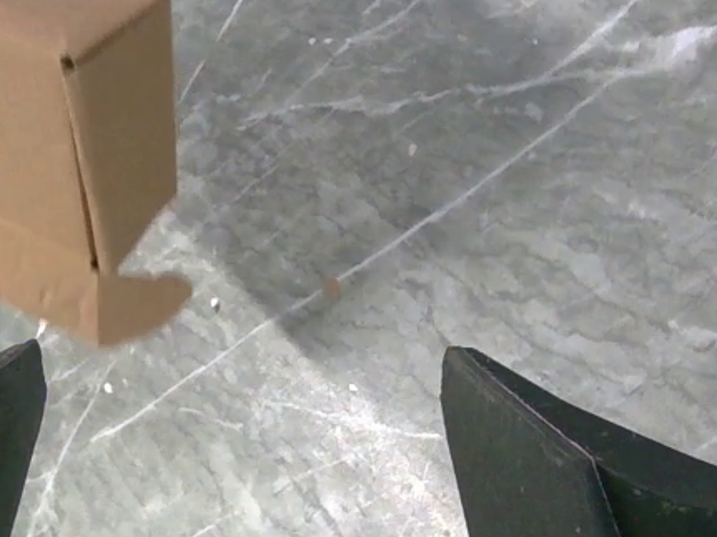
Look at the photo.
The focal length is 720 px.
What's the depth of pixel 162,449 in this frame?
15 inches
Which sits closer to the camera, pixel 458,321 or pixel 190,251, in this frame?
Pixel 458,321
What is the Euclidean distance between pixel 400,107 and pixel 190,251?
6 inches
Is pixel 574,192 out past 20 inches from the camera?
No
